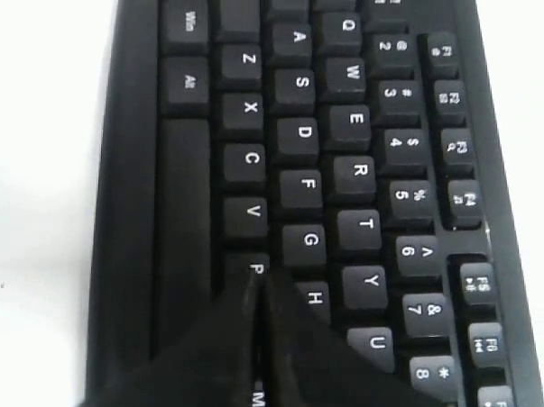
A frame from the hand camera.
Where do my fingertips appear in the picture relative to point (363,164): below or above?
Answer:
below
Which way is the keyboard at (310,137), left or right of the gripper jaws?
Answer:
right
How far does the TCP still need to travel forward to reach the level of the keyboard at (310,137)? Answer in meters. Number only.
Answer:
0.052
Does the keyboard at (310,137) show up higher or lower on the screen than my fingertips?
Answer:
higher
